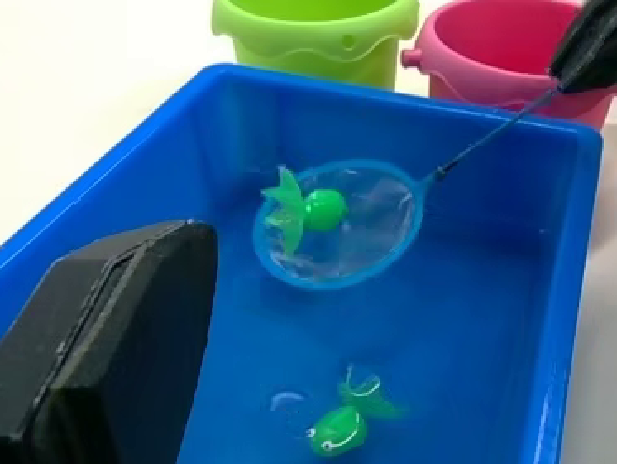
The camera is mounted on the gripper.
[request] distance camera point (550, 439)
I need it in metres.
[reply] 0.116
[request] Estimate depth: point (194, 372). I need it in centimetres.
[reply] 8.9
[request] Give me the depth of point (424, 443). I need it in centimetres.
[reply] 21.5
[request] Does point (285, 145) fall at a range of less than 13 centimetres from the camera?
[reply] No.
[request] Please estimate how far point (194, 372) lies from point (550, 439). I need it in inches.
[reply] 2.7
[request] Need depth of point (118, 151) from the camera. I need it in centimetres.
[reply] 26.4
